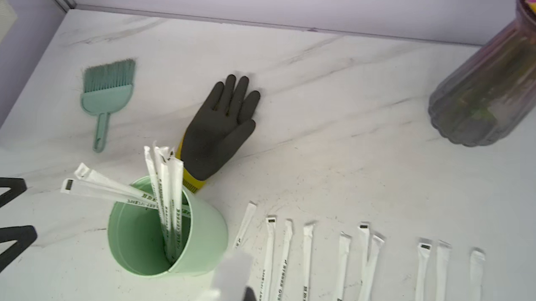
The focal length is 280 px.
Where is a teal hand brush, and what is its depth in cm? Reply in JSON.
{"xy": [108, 79], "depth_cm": 61.0}
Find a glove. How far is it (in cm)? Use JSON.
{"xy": [221, 128], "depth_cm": 49.2}
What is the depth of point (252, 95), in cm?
50.3
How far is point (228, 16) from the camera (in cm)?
61.6
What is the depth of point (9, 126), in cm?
63.9
